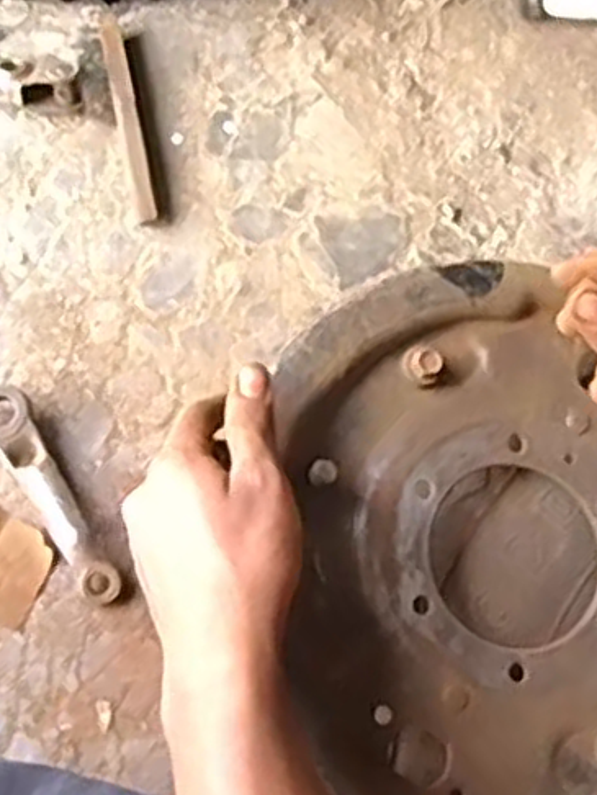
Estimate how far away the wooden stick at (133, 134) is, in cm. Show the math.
Opposite edges: (108, 17), (151, 225)
True size ≈ 19.6 cm
Size in the image = √((151 - 108)² + (225 - 17)²) = 212 px
Focal length ≈ 1010 px
Distance from the camera = focal length · true size / size in the image = 1010 · 19.6 / 212 = 93.4 cm
